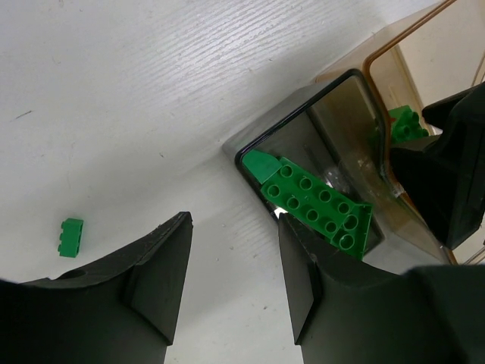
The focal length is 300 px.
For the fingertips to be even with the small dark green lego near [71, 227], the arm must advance 1.6 cm.
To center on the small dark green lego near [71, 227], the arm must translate left.
